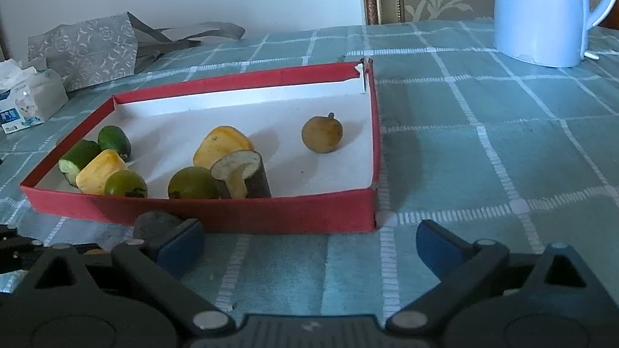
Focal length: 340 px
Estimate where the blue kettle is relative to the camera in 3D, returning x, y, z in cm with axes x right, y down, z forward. (31.5, -16.9, 35.4)
